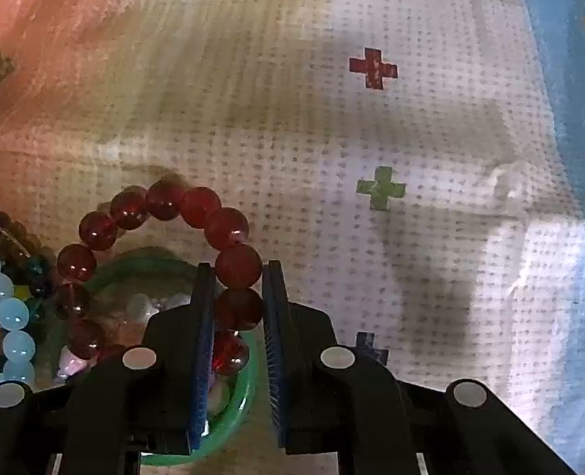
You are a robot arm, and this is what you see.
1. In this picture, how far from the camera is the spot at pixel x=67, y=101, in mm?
It's about 149 millimeters away.
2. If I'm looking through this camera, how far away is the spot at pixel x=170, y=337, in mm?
I'd say 88 millimeters.
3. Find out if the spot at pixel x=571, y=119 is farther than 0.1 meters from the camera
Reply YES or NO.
YES
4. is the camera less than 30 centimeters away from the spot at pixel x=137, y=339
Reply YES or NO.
YES
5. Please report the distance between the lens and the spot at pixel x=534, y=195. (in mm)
That's 140 millimeters.
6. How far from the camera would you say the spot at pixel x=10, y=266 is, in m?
The camera is 0.138 meters from the spot at pixel x=10, y=266.
